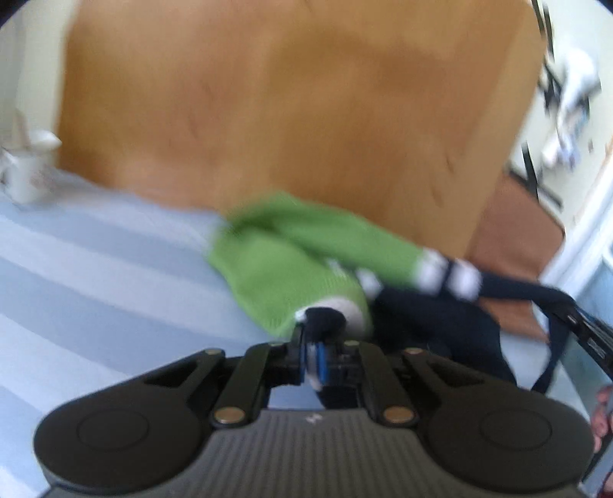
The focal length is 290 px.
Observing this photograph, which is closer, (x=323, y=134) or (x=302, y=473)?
(x=302, y=473)

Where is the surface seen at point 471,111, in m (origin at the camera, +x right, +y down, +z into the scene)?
(0.240, -0.231, 0.340)

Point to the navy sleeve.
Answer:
(509, 287)

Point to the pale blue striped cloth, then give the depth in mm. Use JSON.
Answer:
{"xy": [95, 268], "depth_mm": 252}

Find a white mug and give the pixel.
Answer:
(27, 172)

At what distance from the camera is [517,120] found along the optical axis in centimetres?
33.7

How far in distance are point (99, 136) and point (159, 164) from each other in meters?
0.136

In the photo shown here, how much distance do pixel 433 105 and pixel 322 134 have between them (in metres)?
0.172

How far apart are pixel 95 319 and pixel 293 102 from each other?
0.352 m

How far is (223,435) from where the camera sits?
51mm

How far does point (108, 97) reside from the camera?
0.304m

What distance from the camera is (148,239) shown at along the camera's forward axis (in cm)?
33.0

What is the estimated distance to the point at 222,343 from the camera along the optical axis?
25.5 cm

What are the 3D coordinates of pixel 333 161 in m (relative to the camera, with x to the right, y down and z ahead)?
(0.028, -0.147, 0.392)

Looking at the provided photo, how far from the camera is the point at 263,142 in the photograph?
14.73 inches

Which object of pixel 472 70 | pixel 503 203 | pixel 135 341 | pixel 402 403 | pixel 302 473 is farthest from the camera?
pixel 503 203

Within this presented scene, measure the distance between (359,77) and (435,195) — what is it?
0.216m

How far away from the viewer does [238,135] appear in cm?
36.6

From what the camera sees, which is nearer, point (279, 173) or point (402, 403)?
point (402, 403)

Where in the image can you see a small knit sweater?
[290,264]

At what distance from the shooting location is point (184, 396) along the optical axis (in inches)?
2.48
